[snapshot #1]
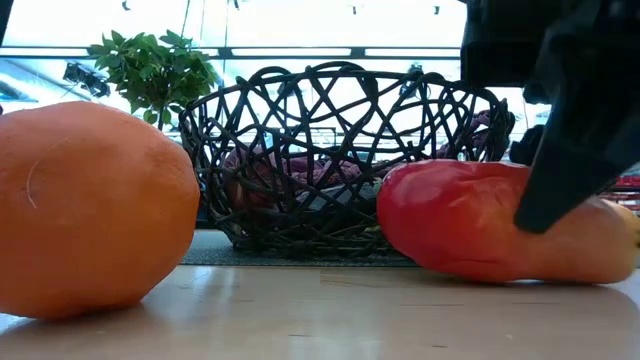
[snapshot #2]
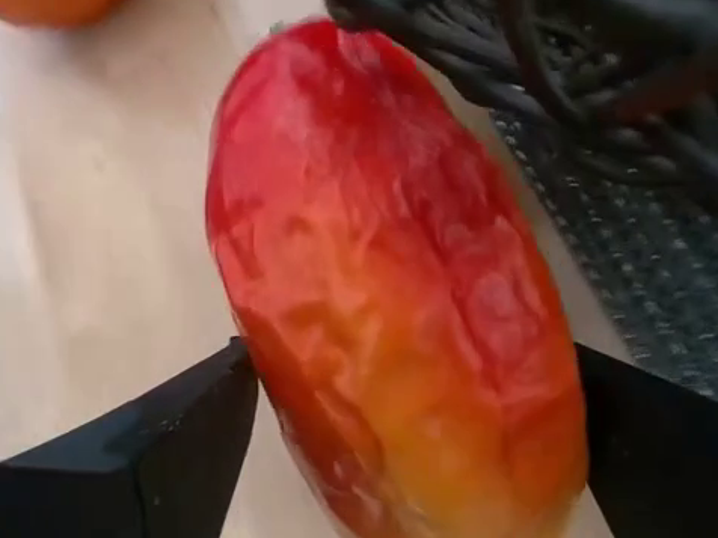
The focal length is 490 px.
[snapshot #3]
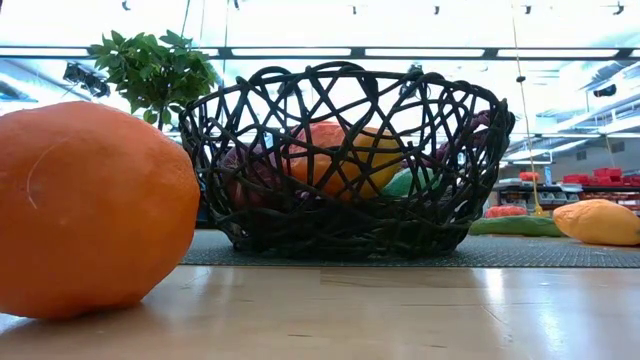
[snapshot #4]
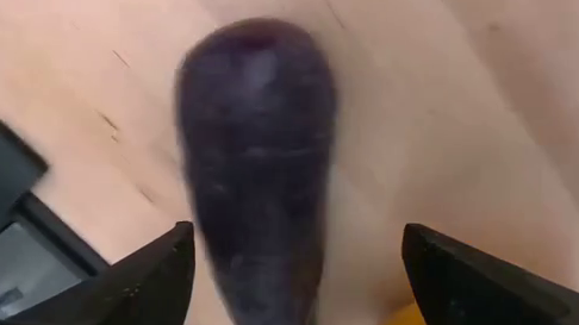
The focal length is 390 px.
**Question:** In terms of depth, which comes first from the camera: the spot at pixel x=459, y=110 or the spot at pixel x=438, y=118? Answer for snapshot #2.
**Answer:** the spot at pixel x=438, y=118

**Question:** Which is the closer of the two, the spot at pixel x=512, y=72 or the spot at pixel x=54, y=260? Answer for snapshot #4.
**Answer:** the spot at pixel x=512, y=72

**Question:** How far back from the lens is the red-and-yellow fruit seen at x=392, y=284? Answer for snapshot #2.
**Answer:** 7.4 centimetres

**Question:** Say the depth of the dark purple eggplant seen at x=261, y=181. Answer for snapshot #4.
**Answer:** 9.0 centimetres

